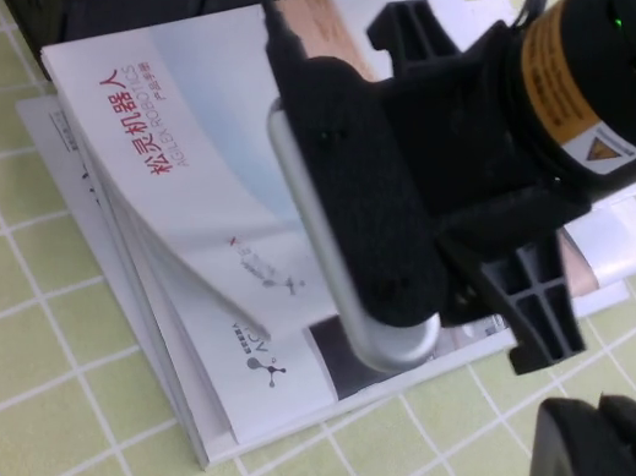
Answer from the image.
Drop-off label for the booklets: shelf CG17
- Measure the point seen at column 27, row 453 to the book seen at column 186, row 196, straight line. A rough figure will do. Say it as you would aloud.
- Six inches
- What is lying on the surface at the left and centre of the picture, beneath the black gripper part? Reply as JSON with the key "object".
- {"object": "stack of booklets"}
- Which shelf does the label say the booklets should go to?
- Shelf CG17
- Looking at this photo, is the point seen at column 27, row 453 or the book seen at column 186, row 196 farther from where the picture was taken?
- The book
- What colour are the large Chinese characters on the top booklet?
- They are red.
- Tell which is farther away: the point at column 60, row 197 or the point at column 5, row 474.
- The point at column 60, row 197
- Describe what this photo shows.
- A stack of printed booklets or brochures lies on a light green surface with a grid of pale lines. Black gripper parts with a silver-grey rounded edge reach in over the stack from the upper right, and more black hardware shows at the edges of the picture.
